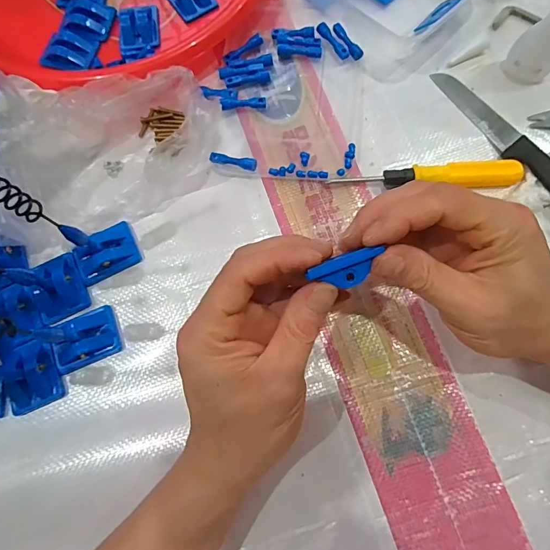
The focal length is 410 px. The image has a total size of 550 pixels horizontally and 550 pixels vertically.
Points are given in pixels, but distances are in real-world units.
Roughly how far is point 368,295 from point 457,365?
0.241 feet

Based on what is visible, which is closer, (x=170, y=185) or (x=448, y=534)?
(x=448, y=534)

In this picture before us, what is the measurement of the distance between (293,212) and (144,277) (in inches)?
4.72

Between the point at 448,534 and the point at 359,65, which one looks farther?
the point at 359,65

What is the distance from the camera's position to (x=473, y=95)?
310 millimetres

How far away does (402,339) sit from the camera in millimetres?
283

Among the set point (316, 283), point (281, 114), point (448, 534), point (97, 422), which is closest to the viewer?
point (316, 283)

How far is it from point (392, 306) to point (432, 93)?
18.1cm

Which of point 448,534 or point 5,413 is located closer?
point 448,534

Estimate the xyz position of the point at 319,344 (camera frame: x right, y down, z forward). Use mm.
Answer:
(32, 46, 290)

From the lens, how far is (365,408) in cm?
27.9

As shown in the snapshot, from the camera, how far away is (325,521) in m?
0.267

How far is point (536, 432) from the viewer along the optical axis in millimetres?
267

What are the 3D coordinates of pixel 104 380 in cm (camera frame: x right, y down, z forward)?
(-11.5, 7.0, 29.9)

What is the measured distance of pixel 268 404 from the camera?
0.684 ft

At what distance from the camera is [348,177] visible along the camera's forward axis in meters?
0.306

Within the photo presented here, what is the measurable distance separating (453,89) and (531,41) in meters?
0.062

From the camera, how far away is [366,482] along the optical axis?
0.270m

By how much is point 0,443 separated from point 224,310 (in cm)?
19.4

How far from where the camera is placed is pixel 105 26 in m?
0.353

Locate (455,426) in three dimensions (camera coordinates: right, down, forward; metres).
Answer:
(0.116, 0.095, 0.269)

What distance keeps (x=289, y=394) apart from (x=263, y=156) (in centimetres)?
18.7

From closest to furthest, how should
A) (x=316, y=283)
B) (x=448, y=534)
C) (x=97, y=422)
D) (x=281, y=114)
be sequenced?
1. (x=316, y=283)
2. (x=448, y=534)
3. (x=97, y=422)
4. (x=281, y=114)
